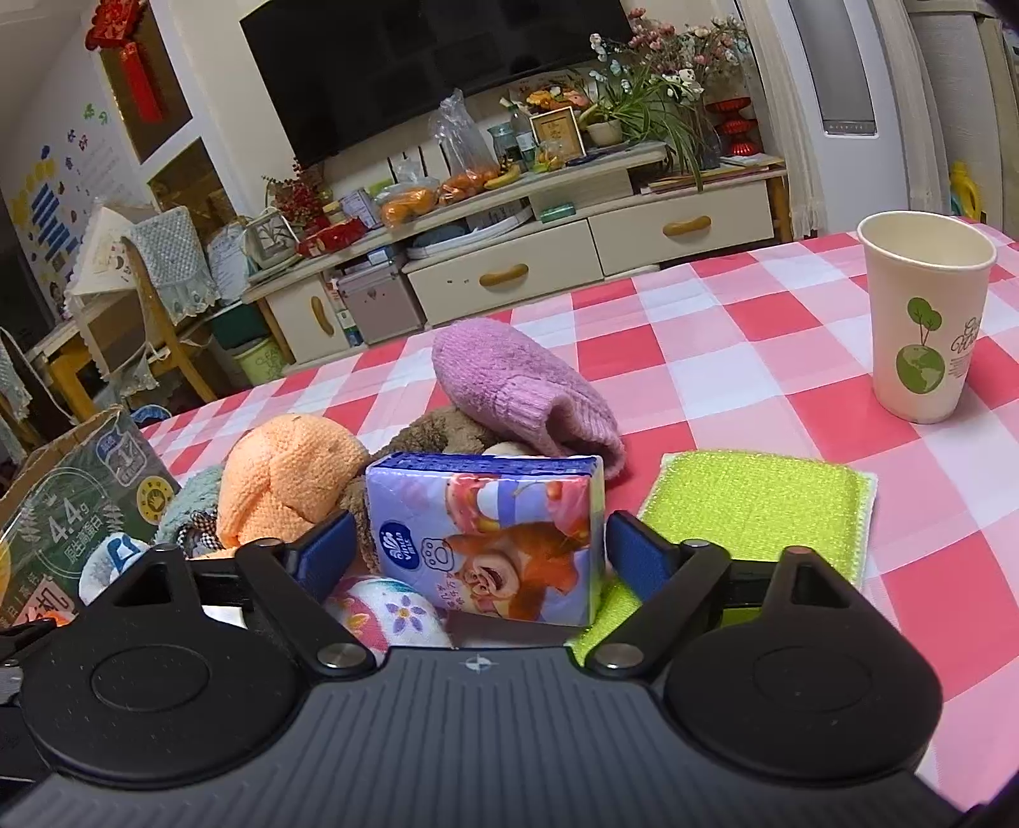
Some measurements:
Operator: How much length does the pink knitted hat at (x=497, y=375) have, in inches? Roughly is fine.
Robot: 4 in
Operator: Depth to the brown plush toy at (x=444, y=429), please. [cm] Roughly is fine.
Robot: 20 cm
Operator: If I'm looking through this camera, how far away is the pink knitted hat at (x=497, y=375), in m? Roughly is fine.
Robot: 0.18 m
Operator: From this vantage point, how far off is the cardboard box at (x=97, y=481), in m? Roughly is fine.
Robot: 0.25 m
